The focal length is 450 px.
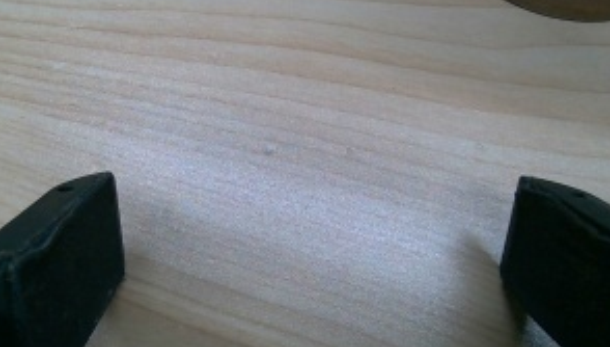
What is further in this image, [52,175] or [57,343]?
[52,175]

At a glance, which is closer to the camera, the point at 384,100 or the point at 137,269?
the point at 137,269

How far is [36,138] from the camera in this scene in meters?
0.11

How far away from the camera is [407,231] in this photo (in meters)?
0.10

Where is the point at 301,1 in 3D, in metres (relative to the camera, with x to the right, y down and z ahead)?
(-0.001, -0.052, 0.138)

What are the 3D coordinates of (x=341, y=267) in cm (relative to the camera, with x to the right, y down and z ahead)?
(0.8, 2.1, 10.0)

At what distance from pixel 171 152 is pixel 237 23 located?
46 millimetres

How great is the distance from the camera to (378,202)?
108 mm

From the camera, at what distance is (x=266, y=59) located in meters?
0.13

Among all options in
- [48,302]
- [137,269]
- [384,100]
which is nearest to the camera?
[48,302]

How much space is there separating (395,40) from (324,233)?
63mm

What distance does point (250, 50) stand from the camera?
0.13 meters

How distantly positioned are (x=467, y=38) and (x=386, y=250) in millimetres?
70

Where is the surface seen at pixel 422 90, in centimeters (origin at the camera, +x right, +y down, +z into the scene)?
(3.1, -2.2, 12.4)

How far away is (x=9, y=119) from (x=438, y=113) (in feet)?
0.37

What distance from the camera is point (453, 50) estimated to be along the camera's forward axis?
0.13 m

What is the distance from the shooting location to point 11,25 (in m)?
0.13

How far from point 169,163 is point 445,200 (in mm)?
67

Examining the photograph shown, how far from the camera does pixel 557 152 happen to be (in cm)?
11.7

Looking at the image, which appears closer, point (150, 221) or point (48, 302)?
point (48, 302)

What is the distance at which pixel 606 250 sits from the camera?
6.6 centimetres

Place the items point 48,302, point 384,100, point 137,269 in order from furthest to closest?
1. point 384,100
2. point 137,269
3. point 48,302

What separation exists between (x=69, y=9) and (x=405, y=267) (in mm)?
120
